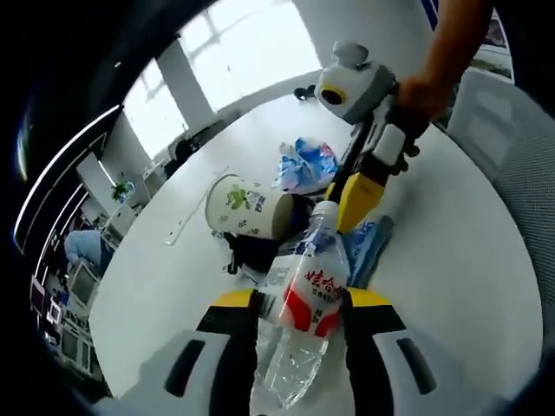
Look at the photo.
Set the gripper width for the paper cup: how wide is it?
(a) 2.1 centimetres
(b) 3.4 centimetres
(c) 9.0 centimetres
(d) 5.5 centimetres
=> d
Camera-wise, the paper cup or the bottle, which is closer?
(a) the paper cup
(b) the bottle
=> b
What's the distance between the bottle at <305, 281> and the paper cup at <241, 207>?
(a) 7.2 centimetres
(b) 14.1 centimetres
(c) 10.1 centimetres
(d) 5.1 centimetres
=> c
